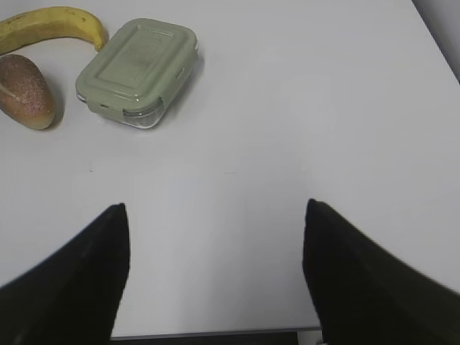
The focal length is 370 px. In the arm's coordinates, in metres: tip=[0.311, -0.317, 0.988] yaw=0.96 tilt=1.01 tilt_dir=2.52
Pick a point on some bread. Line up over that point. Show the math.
Bread: pixel (20, 92)
Where the gripper would land: (206, 332)
Error right in the picture ~ -0.202 m
Error up in the picture ~ 0.236 m
Picture right, in the arm's axes = (cos(yaw), sin(yaw)) = (cos(0.96), sin(0.96)) = (0.574, 0.819)
Picture up, in the arm's axes = (-sin(yaw), cos(yaw)) = (-0.819, 0.574)
Move = error right * picture right + error up * picture up = -0.202 * (0.574, 0.819) + 0.236 * (-0.819, 0.574) = (-0.309, -0.030) m
Goal = tip + move = (0.311, -0.317) + (-0.309, -0.030) = (0.002, -0.347) m
Length of the move = sqrt((-0.309)**2 + (-0.030)**2) = 0.310 m
Lined up already (within 0.02 m)? 0.310 >= 0.02, so no
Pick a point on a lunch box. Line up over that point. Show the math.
Lunch box: pixel (138, 70)
Where the gripper would land: (206, 332)
Error right in the picture ~ -0.074 m
Error up in the picture ~ 0.252 m
Picture right, in the arm's axes = (cos(yaw), sin(yaw)) = (cos(0.96), sin(0.96)) = (0.574, 0.819)
Picture up, in the arm's axes = (-sin(yaw), cos(yaw)) = (-0.819, 0.574)
Move = error right * picture right + error up * picture up = -0.074 * (0.574, 0.819) + 0.252 * (-0.819, 0.574) = (-0.249, 0.084) m
Goal = tip + move = (0.311, -0.317) + (-0.249, 0.084) = (0.062, -0.233) m
Length of the move = sqrt((-0.249)**2 + 0.084**2) = 0.263 m
Lined up already (within 0.02 m)? 0.263 >= 0.02, so no
